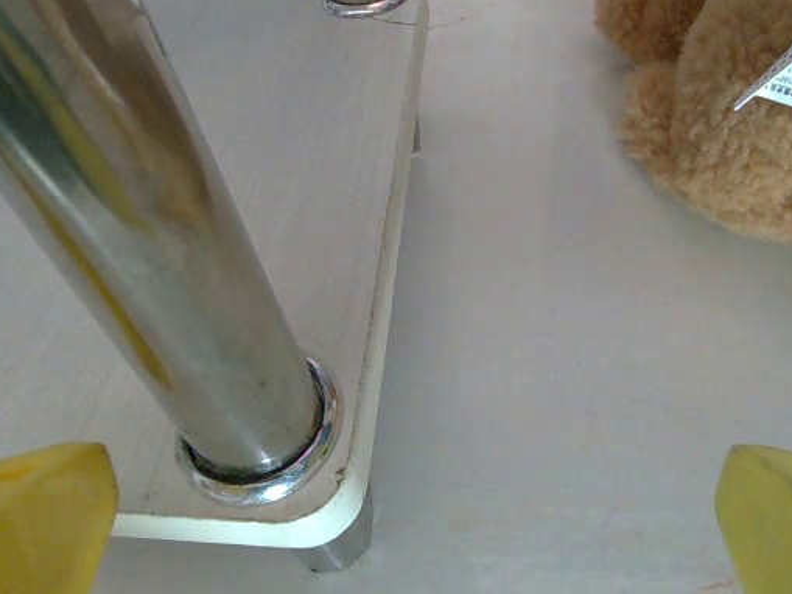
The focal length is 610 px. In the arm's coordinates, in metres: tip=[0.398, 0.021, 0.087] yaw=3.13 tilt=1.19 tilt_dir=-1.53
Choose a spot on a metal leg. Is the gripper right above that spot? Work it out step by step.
Metal leg: at (333, 557)
Where the gripper would land: (449, 591)
Offset right in the image ~ -0.028 m
Offset up in the image ~ 0.007 m
Image right, in the arm's axes = (cos(yaw), sin(yaw)) = (cos(3.13), sin(3.13)) = (-1.000, 0.012)
Image up, in the arm's axes = (-sin(yaw), cos(yaw)) = (-0.012, -1.000)
Move = offset right * image right + offset up * image up = -0.028 * (-1.000, 0.012) + 0.007 * (-0.012, -1.000) = (0.028, -0.007) m
Goal = tip + move = (0.398, 0.021) + (0.028, -0.007) = (0.426, 0.014) m
Distance to move = sqrt(0.028**2 + (-0.007)**2) = 0.029 m
Lined up (within 0.02 m)? 0.029 >= 0.02, so no
